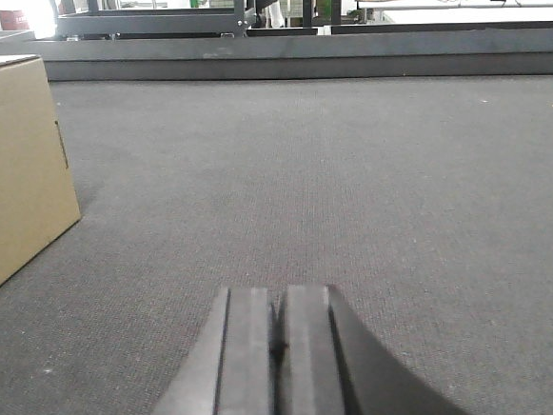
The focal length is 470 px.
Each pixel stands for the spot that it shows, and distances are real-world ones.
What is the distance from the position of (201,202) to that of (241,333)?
0.398 metres

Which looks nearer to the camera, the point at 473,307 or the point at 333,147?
the point at 473,307

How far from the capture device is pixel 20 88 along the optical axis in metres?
0.372

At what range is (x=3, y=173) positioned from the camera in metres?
0.361

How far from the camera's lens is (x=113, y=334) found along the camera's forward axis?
12.52 inches

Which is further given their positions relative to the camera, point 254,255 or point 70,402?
point 254,255

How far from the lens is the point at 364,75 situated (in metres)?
0.924

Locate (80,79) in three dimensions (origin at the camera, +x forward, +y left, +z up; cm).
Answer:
(98.8, 41.4, 27.1)

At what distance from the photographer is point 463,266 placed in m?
0.368

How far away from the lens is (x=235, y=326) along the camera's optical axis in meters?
0.096

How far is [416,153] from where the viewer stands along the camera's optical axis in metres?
0.573

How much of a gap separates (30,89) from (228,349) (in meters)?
0.371

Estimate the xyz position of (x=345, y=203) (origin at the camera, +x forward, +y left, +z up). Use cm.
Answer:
(46.7, -6.8, 0.4)

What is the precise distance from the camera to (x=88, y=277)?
37.6 cm

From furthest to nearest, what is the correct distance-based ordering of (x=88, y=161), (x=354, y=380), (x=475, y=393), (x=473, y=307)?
(x=88, y=161), (x=473, y=307), (x=475, y=393), (x=354, y=380)

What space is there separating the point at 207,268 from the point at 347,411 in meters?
0.313

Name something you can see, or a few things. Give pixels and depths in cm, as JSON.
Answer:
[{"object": "box", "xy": [10, 173], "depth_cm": 36.8}]

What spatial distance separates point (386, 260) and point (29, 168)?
0.300 m
